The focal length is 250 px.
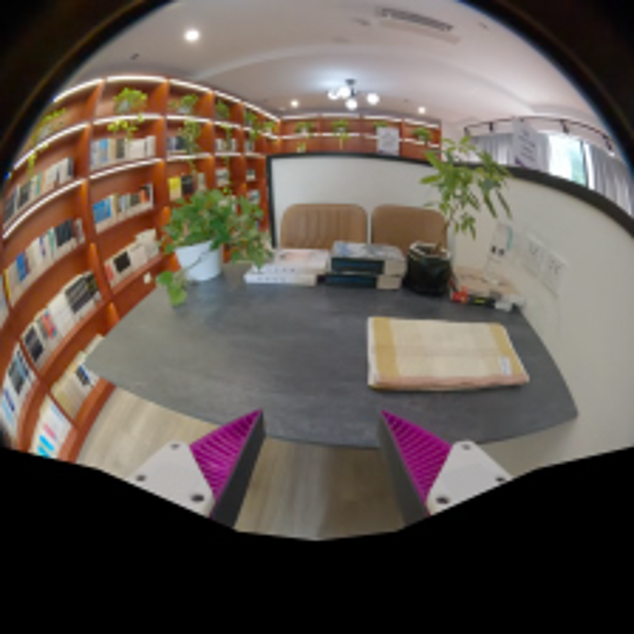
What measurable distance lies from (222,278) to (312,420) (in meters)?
0.573

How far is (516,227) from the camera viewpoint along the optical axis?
56.8 centimetres

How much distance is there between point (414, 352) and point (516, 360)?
24.1 cm

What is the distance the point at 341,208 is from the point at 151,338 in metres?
0.952

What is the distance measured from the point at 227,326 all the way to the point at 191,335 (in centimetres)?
9.1

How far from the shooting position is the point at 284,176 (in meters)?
1.516

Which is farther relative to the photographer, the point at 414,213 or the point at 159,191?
the point at 159,191

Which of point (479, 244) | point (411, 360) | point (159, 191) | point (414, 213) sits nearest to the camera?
point (411, 360)

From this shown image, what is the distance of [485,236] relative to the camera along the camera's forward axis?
2.657 ft

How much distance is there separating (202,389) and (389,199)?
5.241 ft

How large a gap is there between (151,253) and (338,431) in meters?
2.169

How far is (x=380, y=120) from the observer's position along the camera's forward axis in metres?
3.471

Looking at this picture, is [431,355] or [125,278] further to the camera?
[125,278]

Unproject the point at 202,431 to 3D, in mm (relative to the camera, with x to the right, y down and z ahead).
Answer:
(-635, 636, 1151)

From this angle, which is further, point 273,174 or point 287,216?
point 273,174

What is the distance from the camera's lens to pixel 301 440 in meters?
0.319

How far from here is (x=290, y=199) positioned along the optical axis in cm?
160.2

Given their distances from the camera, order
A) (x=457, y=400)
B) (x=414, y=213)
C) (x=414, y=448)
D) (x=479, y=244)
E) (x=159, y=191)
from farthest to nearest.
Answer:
1. (x=159, y=191)
2. (x=414, y=213)
3. (x=479, y=244)
4. (x=457, y=400)
5. (x=414, y=448)

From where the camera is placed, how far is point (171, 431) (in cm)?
111.3

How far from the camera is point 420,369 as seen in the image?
401mm

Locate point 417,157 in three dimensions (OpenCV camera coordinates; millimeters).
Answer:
(1919, -3058, 3737)

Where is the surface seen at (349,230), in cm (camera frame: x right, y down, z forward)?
(15.0, -40.1, 111.0)

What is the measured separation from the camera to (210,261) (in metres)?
0.731
